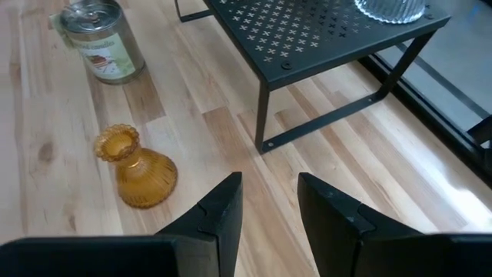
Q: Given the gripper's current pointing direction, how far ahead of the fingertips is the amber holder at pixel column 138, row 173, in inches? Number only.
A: 4.8
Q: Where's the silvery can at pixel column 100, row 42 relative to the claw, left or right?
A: left
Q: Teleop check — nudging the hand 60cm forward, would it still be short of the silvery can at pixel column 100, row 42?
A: nope
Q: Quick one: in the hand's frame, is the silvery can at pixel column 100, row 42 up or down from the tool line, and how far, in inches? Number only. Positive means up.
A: 2.4
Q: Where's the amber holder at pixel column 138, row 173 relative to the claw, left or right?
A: left
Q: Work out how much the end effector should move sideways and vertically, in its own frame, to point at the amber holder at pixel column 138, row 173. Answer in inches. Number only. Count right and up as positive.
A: (-4.8, -2.4)
